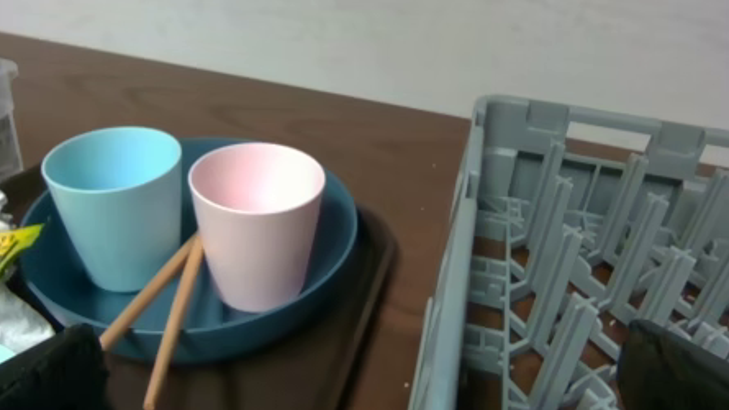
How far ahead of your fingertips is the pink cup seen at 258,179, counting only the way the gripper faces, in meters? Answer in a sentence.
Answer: Measured along the approach axis, the fingertips are short of the pink cup seen at 258,179 by 0.225 m.
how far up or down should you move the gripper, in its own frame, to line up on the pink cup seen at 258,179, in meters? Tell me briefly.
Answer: Shift 0.067 m down.
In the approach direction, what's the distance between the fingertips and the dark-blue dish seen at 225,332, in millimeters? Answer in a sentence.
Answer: Along the gripper's pointing direction, the dark-blue dish seen at 225,332 lies ahead of the fingertips by 137 mm.
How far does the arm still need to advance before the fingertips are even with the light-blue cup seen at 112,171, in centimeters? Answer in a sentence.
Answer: To be level with the light-blue cup seen at 112,171, the gripper must still advance 23.0 cm.
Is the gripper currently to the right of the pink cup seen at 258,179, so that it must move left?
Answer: Yes
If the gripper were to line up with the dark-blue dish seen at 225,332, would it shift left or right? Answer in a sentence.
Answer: Relative to the end effector, the dark-blue dish seen at 225,332 falls on the left.
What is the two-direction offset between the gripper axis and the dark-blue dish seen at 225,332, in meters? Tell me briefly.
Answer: Move 0.063 m to the left and 0.111 m down.
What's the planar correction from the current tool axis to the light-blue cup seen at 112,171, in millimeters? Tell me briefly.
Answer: Shift 150 mm to the left and 65 mm down.
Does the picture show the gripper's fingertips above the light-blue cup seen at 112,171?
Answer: No.
